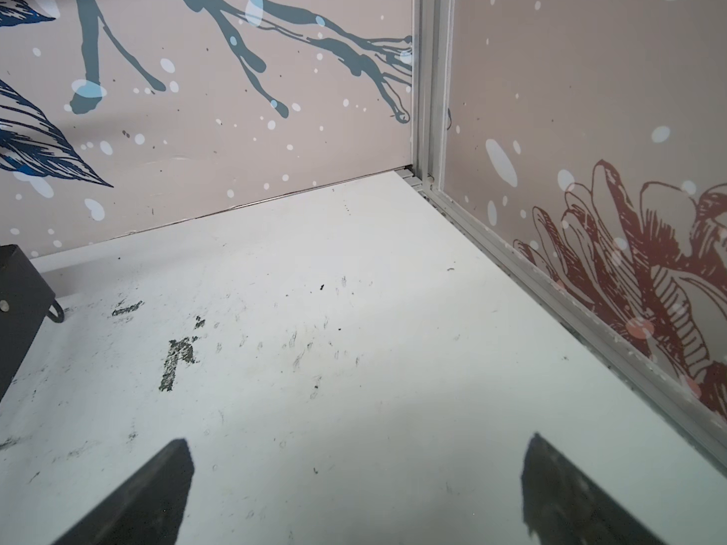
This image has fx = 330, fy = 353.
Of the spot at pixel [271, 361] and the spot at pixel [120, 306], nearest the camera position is the spot at pixel [271, 361].
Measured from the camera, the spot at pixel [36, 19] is 12.5 inches away.
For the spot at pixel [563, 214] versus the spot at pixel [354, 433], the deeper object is the spot at pixel [563, 214].
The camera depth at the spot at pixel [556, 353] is 9.4 inches.
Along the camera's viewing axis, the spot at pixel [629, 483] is 7.1 inches out.
